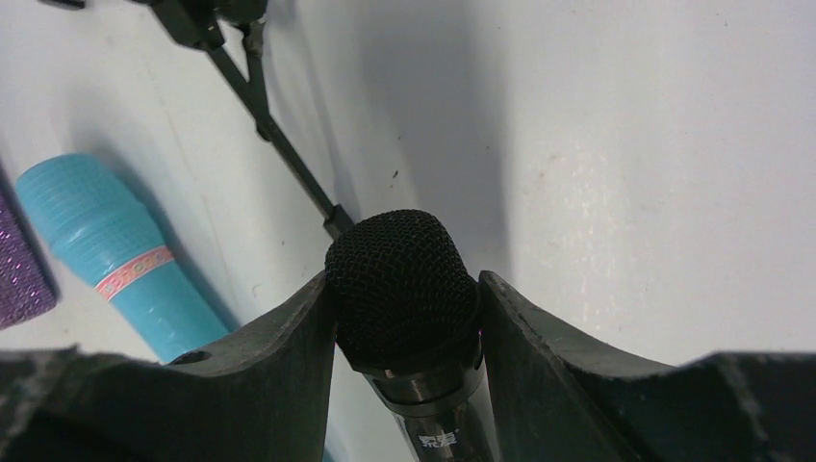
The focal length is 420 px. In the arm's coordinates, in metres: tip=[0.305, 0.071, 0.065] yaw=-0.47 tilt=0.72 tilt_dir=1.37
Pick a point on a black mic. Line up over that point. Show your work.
Black mic: pixel (400, 284)
Spot straight below the gripper: (410, 280)
Error right in the picture ≈ 0.003 m
Error up in the picture ≈ 0.007 m
Picture right, in the arm's axes = (cos(yaw), sin(yaw)) = (cos(-0.47), sin(-0.47)) = (0.892, -0.453)
Picture up, in the arm's axes = (-sin(yaw), cos(yaw)) = (0.453, 0.892)
Move = error right * picture right + error up * picture up = 0.003 * (0.892, -0.453) + 0.007 * (0.453, 0.892) = (0.006, 0.005) m
Target = tip + move = (0.305, 0.071) + (0.006, 0.005) = (0.311, 0.076) m
Length of the move = sqrt(0.006^2 + 0.005^2) = 0.008 m
Already lined up (within 0.02 m)? 0.008 < 0.02, so yes
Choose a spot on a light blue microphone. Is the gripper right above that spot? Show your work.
Light blue microphone: pixel (91, 220)
Spot straight below the gripper: (410, 280)
Error right in the picture ≈ -0.158 m
Error up in the picture ≈ 0.014 m
Picture right, in the arm's axes = (cos(yaw), sin(yaw)) = (cos(-0.47), sin(-0.47)) = (0.892, -0.453)
Picture up, in the arm's axes = (-sin(yaw), cos(yaw)) = (0.453, 0.892)
Move = error right * picture right + error up * picture up = -0.158 * (0.892, -0.453) + 0.014 * (0.453, 0.892) = (-0.135, 0.084) m
Target = tip + move = (0.305, 0.071) + (-0.135, 0.084) = (0.170, 0.155) m
Length of the move = sqrt((-0.135)^2 + 0.084^2) = 0.159 m
Lined up (within 0.02 m)? 0.159 >= 0.02, so no
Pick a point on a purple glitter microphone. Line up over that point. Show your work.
Purple glitter microphone: pixel (26, 294)
Spot straight below the gripper: (410, 280)
Error right in the picture ≈ -0.240 m
Error up in the picture ≈ -0.037 m
Picture right, in the arm's axes = (cos(yaw), sin(yaw)) = (cos(-0.47), sin(-0.47)) = (0.892, -0.453)
Picture up, in the arm's axes = (-sin(yaw), cos(yaw)) = (0.453, 0.892)
Move = error right * picture right + error up * picture up = -0.240 * (0.892, -0.453) + (-0.037) * (0.453, 0.892) = (-0.231, 0.076) m
Target = tip + move = (0.305, 0.071) + (-0.231, 0.076) = (0.074, 0.147) m
Length of the move = sqrt((-0.231)^2 + 0.076^2) = 0.243 m
Already lined up (within 0.02 m)? 0.243 >= 0.02, so no
